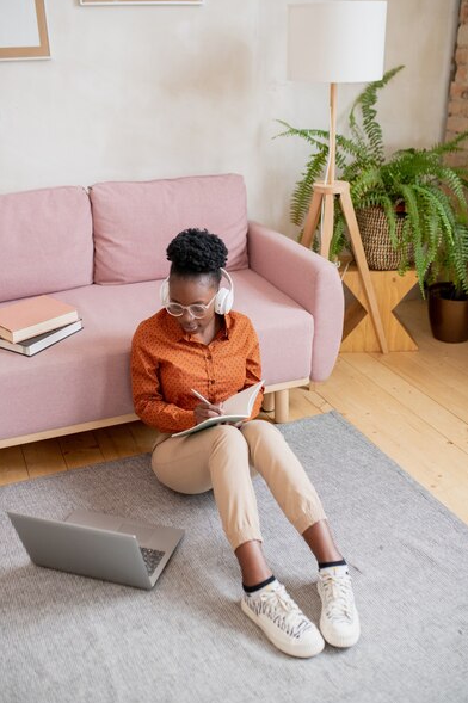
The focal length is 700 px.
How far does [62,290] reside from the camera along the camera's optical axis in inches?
106

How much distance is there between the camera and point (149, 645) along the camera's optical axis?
5.53 feet

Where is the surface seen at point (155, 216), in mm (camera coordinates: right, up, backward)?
(-305, 525, -2722)

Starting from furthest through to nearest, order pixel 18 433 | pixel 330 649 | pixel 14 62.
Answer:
pixel 14 62 > pixel 18 433 > pixel 330 649

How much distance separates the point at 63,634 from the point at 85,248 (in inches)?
56.9

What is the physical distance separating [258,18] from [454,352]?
167cm

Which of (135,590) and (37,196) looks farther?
(37,196)

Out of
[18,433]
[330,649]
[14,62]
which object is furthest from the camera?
[14,62]

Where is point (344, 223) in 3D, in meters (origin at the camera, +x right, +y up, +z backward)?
(0.46, 0.53, -2.89)

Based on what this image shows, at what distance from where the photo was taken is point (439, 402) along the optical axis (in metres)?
2.74

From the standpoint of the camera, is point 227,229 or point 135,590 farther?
point 227,229

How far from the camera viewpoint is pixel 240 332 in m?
2.11

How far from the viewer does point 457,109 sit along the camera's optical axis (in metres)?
3.33

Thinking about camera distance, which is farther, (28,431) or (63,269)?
(63,269)

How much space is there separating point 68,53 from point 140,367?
54.7 inches

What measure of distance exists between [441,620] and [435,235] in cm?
157

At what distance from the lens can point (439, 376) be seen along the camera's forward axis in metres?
2.94

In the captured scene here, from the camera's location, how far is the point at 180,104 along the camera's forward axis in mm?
2912

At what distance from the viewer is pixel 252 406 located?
1.95 m

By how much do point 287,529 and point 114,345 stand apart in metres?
0.79

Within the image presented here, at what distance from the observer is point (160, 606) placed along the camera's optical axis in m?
1.80

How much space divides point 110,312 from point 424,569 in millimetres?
1334

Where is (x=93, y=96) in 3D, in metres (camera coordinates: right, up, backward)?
(-0.56, 1.01, -2.77)
